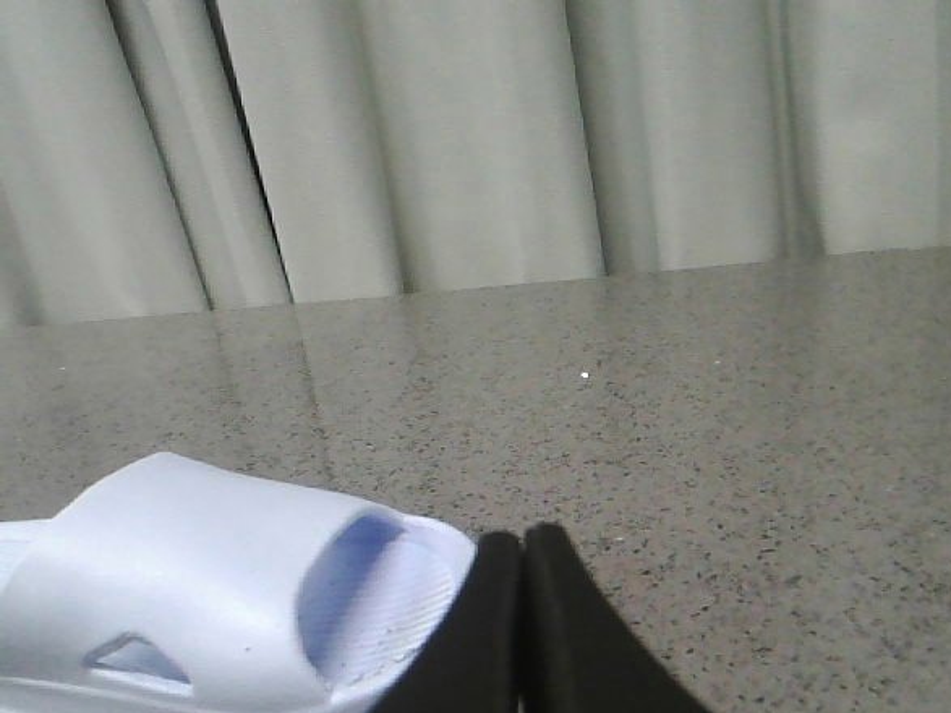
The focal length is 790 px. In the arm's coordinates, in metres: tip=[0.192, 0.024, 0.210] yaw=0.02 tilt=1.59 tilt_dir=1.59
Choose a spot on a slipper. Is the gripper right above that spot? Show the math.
Slipper: pixel (203, 616)
Going straight down, the gripper lands: below the image
Gap right in the image ≈ -0.093 m
Gap up in the image ≈ 0.081 m
Image right, in the arm's axes = (cos(yaw), sin(yaw)) = (cos(0.02), sin(0.02)) = (1.000, 0.020)
Image up, in the arm's axes = (-sin(yaw), cos(yaw)) = (-0.020, 1.000)
Move = gap right * image right + gap up * image up = -0.093 * (1.000, 0.020) + 0.081 * (-0.020, 1.000) = (-0.095, 0.079) m
New position = tip + move = (0.192, 0.024) + (-0.095, 0.079) = (0.097, 0.103) m
Length of the move = sqrt((-0.095)^2 + 0.079^2) = 0.124 m
Lined up (within 0.02 m)? 0.124 >= 0.02, so no
